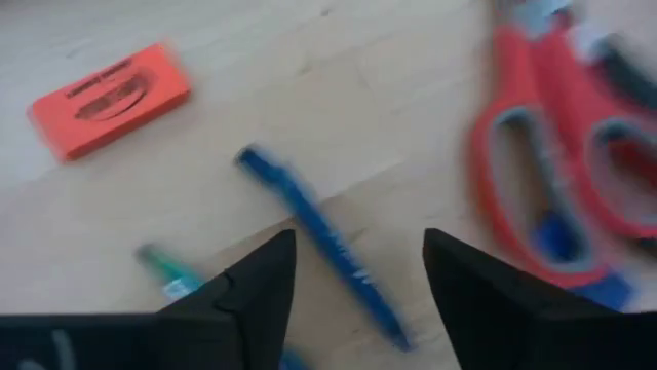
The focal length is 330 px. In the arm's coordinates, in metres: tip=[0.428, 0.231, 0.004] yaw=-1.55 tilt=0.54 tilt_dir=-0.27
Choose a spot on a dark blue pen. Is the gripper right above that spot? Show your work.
Dark blue pen: at (329, 241)
Where the gripper would land: (359, 245)
Offset right in the picture ≈ -0.011 m
Offset up in the picture ≈ 0.002 m
Picture right, in the arm's axes = (cos(yaw), sin(yaw)) = (cos(-1.55), sin(-1.55)) = (0.021, -1.000)
Picture up, in the arm's axes = (-sin(yaw), cos(yaw)) = (1.000, 0.021)
Move = offset right × picture right + offset up × picture up = -0.011 × (0.021, -1.000) + 0.002 × (1.000, 0.021) = (0.002, 0.011) m
Target = tip + move = (0.428, 0.231) + (0.002, 0.011) = (0.430, 0.242) m
Distance to move = √(0.002² + 0.011²) = 0.011 m
Lined up (within 0.02 m)? 0.011 < 0.02, so yes
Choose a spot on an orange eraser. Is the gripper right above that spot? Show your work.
Orange eraser: at (108, 98)
Where the gripper would land: (359, 245)
Offset right in the picture ≈ -0.081 m
Offset up in the picture ≈ 0.046 m
Picture right, in the arm's axes = (cos(yaw), sin(yaw)) = (cos(-1.55), sin(-1.55)) = (0.021, -1.000)
Picture up, in the arm's axes = (-sin(yaw), cos(yaw)) = (1.000, 0.021)
Move = offset right × picture right + offset up × picture up = -0.081 × (0.021, -1.000) + 0.046 × (1.000, 0.021) = (0.044, 0.082) m
Target = tip + move = (0.428, 0.231) + (0.044, 0.082) = (0.472, 0.313) m
Distance to move = √(0.044² + 0.082²) = 0.093 m
Lined up (within 0.02 m)? 0.093 ≥ 0.02, so no
